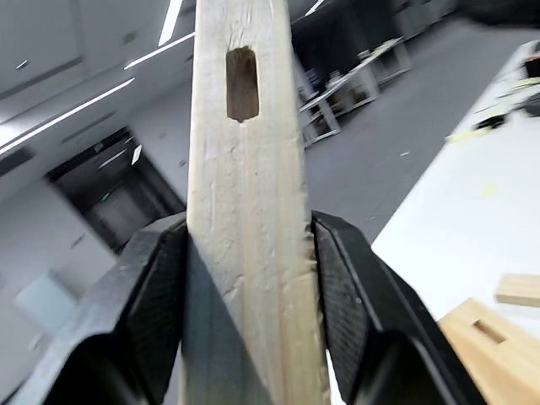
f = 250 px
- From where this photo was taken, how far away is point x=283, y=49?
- About 3.9 inches
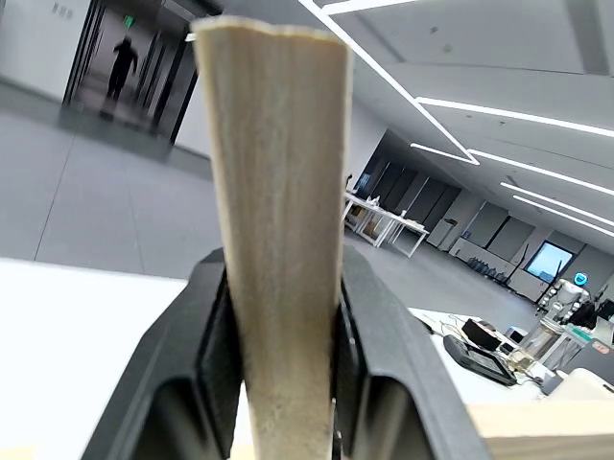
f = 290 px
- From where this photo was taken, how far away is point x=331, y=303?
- About 2.6 inches
